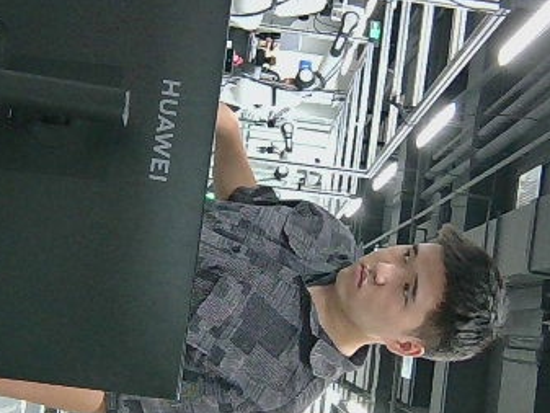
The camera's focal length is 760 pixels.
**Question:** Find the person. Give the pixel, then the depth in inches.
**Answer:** (283, 306), 45 in

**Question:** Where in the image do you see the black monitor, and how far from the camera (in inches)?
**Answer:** (56, 126), 31 in

